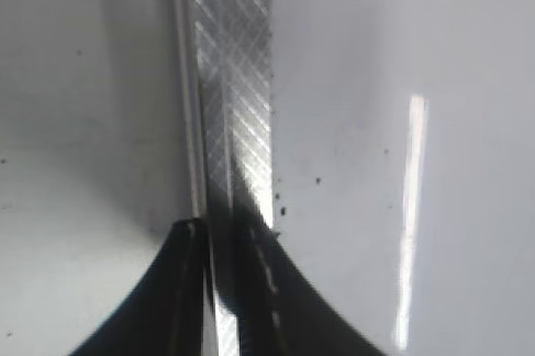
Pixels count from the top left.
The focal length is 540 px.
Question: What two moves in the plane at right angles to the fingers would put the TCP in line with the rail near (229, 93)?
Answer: 0.3 centimetres right, then 4.0 centimetres up.

